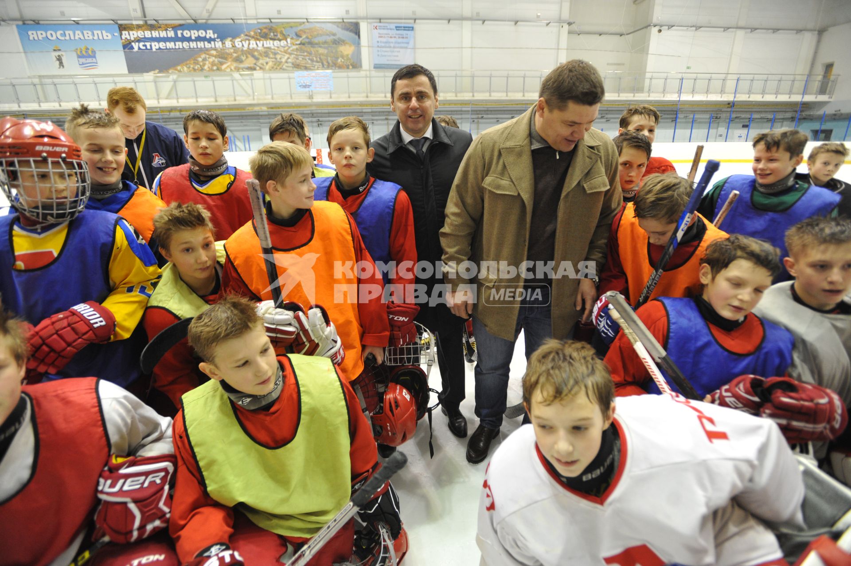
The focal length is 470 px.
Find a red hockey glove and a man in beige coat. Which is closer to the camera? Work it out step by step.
Red hockey glove: at (134, 497), depth ≈ 119.6 cm
Man in beige coat: at (528, 230), depth ≈ 182.4 cm
Depths: 119.6 < 182.4
Closer: red hockey glove
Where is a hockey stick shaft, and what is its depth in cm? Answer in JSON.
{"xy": [678, 231], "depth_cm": 157.0}
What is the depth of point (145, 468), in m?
1.23
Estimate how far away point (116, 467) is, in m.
1.21
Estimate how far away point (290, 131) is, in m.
2.54
